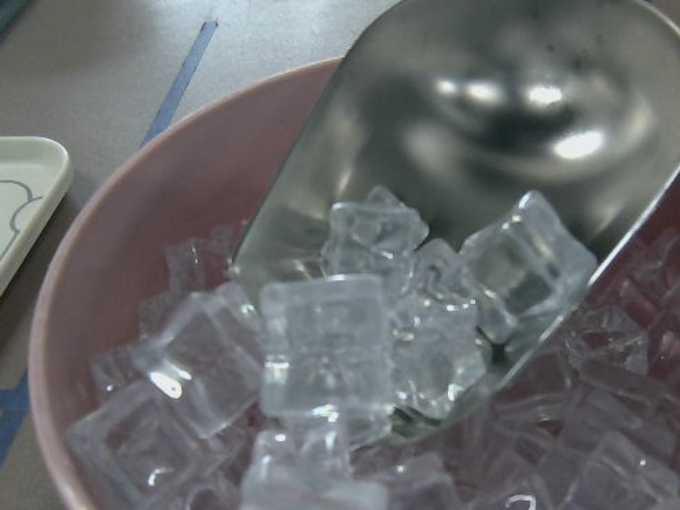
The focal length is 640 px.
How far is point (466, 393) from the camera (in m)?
0.152
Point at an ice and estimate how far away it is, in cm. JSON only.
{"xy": [525, 270], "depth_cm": 16.4}
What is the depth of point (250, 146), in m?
0.217
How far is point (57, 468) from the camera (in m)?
0.133
